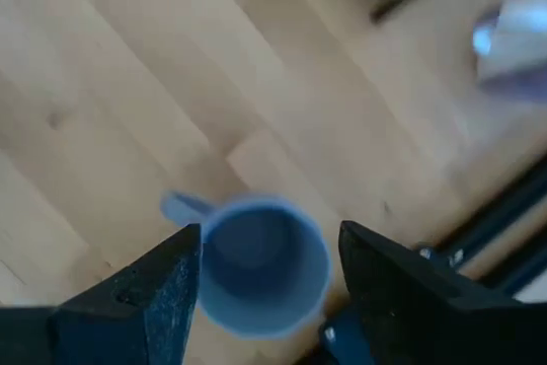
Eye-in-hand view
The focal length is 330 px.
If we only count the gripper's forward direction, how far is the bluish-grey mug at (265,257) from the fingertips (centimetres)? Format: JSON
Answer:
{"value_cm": 15.1}
